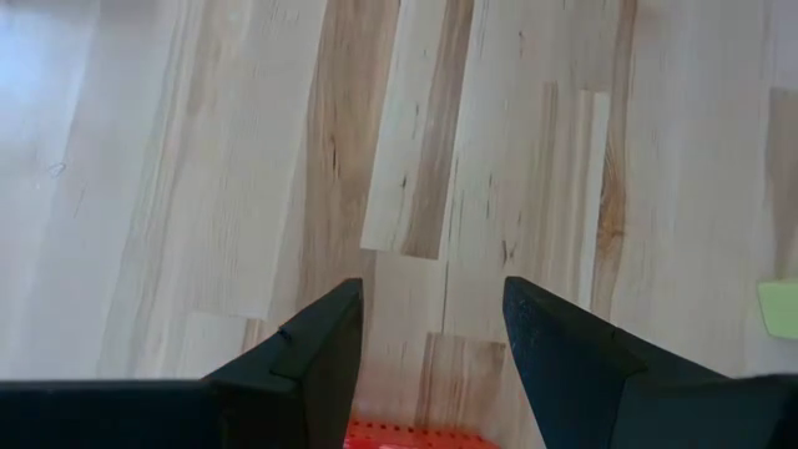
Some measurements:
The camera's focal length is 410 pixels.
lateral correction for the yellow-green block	right
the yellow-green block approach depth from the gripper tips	0.096 metres
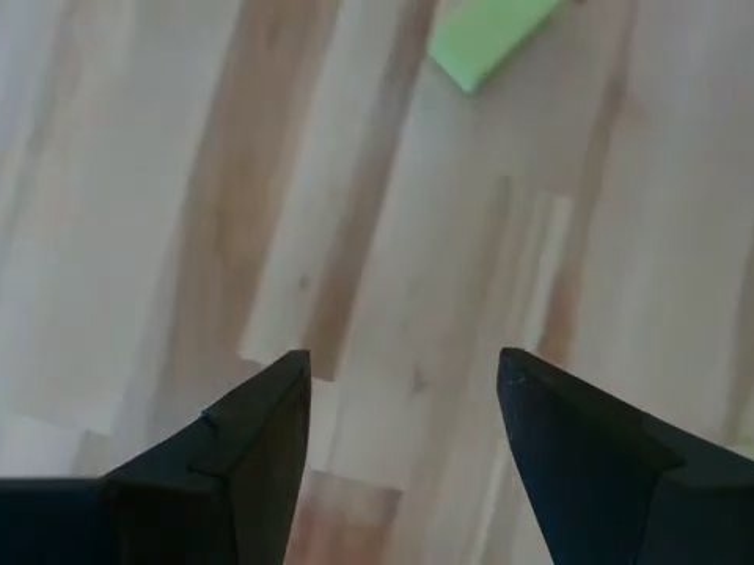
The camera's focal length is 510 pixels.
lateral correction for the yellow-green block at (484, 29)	right
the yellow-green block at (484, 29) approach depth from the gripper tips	0.168 metres
